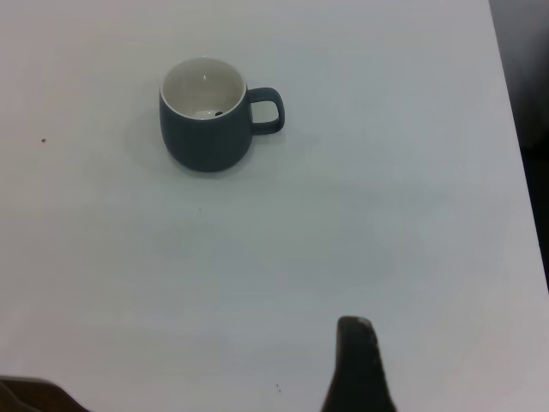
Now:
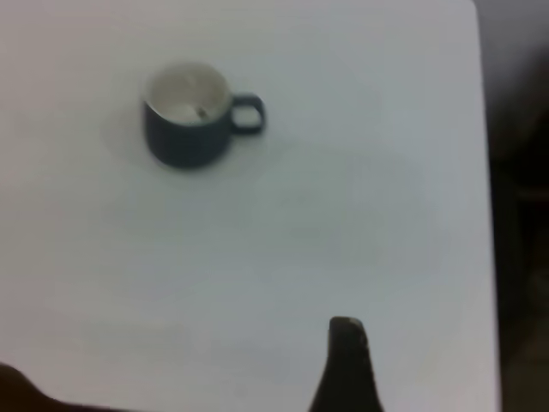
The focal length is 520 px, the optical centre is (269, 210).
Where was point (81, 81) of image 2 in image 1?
[98, 95]
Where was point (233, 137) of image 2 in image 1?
[253, 137]
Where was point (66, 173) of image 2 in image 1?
[88, 183]
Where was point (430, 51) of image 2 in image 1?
[446, 39]
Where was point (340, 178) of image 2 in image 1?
[366, 168]
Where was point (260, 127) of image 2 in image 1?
[279, 124]
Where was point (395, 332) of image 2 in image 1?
[439, 321]
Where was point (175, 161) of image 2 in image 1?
[196, 163]
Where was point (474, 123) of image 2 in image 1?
[500, 105]
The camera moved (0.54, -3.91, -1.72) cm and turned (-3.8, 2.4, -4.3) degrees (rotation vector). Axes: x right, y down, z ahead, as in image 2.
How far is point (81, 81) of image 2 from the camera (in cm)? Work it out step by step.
Match in image 1: (98, 95)
Lens distortion: small
With the camera's turn undone = (98, 95) rotated by (3.8, -2.4, 4.3) degrees = (81, 42)
Shift in y = 42 − 81 = -39 px
Pixels from centre = 42 − 210 = -168 px
Depth = (focal length × move down − pixels from centre × move ahead) ÷ shift = (520 × (-3.91) − (-168) × (-1.72)) ÷ (-39) = (-2033.2 − 288.96) ÷ (-39) = -2322.16 ÷ (-39) = 59.5 cm
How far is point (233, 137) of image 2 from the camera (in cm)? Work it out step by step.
Match in image 1: (253, 137)
Lens distortion: small
With the camera's turn undone = (253, 137) rotated by (3.8, -2.4, 4.3) degrees = (238, 99)
Shift in y = 99 − 137 = -38 px
Pixels from centre = 99 − 210 = -111 px
Depth = (focal length × move down − pixels from centre × move ahead) ÷ shift = (520 × (-3.91) − (-111) × (-1.72)) ÷ (-38) = (-2033.2 − 190.92) ÷ (-38) = -2224.12 ÷ (-38) = 58.5 cm
